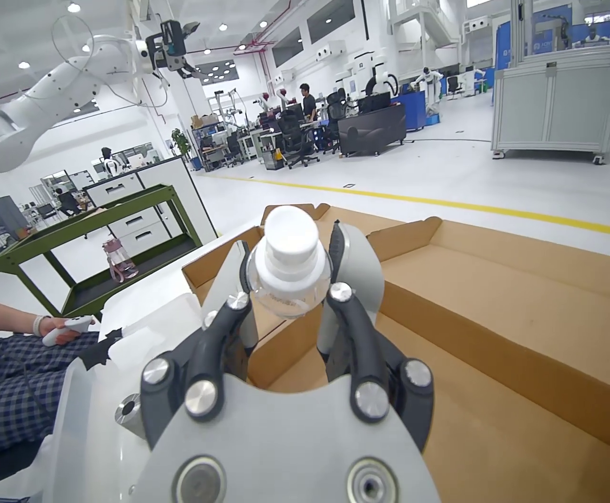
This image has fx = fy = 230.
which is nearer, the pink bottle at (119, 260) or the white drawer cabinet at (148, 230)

The pink bottle.

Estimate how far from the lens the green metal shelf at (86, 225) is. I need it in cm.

86 centimetres.

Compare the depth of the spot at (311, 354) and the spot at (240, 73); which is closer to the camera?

The spot at (311, 354).

